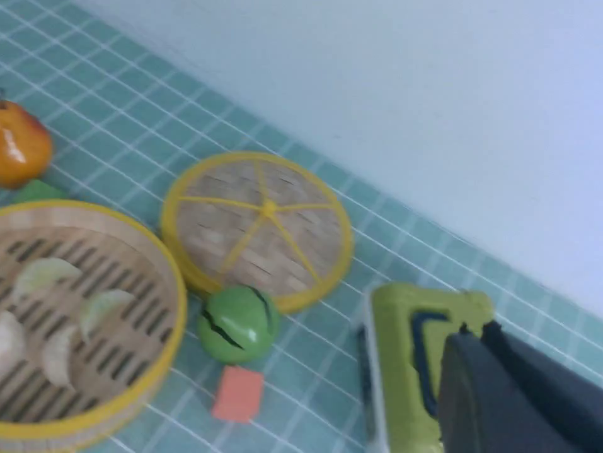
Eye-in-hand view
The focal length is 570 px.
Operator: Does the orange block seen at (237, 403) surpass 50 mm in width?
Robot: no
